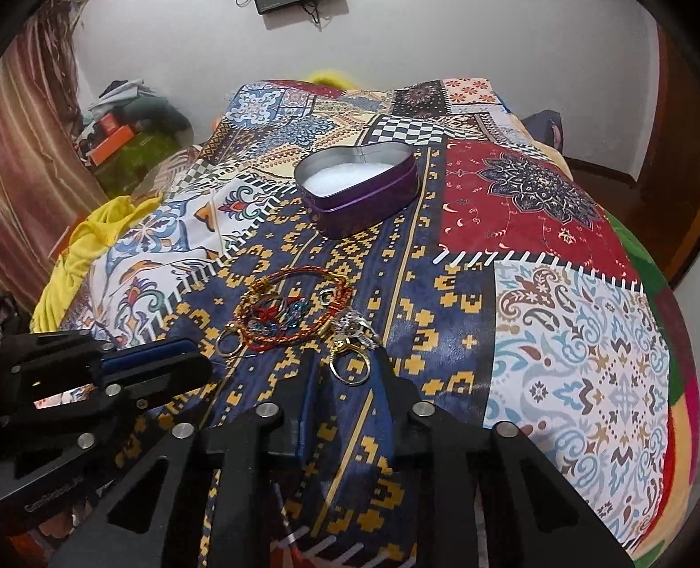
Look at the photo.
Prompt: Ranking the spot at pixel (429, 234) and the spot at pixel (286, 443) by distance from the camera, which comes out farther?
Response: The spot at pixel (429, 234)

Prompt: Which is farther from the spot the photo was taken from, the spot at pixel (278, 131) or the spot at pixel (484, 406)?
Response: The spot at pixel (278, 131)

Prompt: What's the camera depth reading for the spot at pixel (258, 310)? No need to be exact. Spell it out.
Response: Sixteen centimetres

Prompt: Checking: how far is the spot at pixel (447, 365) from my camera right now? No need to be exact. Spell it out.
Response: Eleven centimetres

Prompt: Find the distance between the spot at pixel (278, 131) and the spot at pixel (429, 234). No need to be exact. Spell it out.
Response: Thirty-three centimetres

Prompt: Using depth, how far is the spot at pixel (286, 443) from the spot at pixel (316, 67)? No need to be exact. Spell it out.
Response: One hundred fifty-four centimetres

Prompt: Straight-line distance, the spot at pixel (258, 310) to the spot at pixel (484, 406)? No need to be exact. Spell it out.
Response: Thirteen centimetres

Prompt: How far off is the spot at pixel (316, 67) from whoever took this picture? No need to be exact. Spell it out.
Response: One hundred eight centimetres

